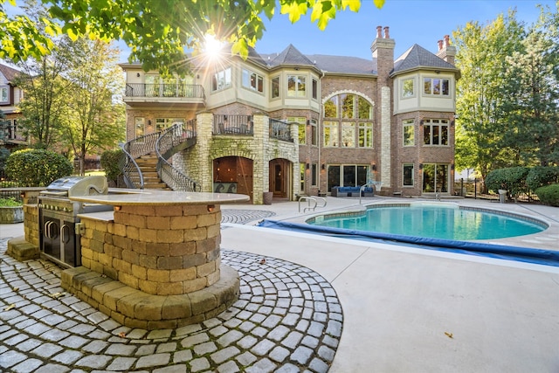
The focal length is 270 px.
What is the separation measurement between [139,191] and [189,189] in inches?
252

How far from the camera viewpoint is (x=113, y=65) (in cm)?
1802

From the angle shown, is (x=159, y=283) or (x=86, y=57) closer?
(x=159, y=283)

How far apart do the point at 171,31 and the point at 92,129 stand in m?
18.6

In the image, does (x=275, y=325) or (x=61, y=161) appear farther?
(x=61, y=161)

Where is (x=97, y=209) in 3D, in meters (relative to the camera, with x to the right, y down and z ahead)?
(-2.37, 0.29, 3.47)

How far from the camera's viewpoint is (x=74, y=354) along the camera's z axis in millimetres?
1851

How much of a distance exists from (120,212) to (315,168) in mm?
16540

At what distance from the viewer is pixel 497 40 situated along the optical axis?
59.9 feet

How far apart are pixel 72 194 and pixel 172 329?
238 cm

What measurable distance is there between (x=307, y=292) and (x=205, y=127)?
1050 cm

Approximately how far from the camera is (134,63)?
1608 centimetres

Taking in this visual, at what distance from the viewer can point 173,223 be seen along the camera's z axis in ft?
7.65

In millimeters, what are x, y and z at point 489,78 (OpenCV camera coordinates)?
(14458, -7454, 18391)

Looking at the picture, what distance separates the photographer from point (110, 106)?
1852 cm

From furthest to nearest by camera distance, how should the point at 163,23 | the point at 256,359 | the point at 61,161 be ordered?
the point at 61,161
the point at 163,23
the point at 256,359

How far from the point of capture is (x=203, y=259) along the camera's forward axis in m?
2.51

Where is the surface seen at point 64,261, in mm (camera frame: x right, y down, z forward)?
(-2748, 959, 3410)

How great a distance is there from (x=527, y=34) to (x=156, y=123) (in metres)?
24.4

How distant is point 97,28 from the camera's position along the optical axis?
3.77 meters

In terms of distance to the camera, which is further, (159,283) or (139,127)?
(139,127)

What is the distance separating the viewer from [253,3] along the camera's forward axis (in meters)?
3.05

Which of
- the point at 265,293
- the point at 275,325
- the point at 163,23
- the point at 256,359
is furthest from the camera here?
the point at 163,23
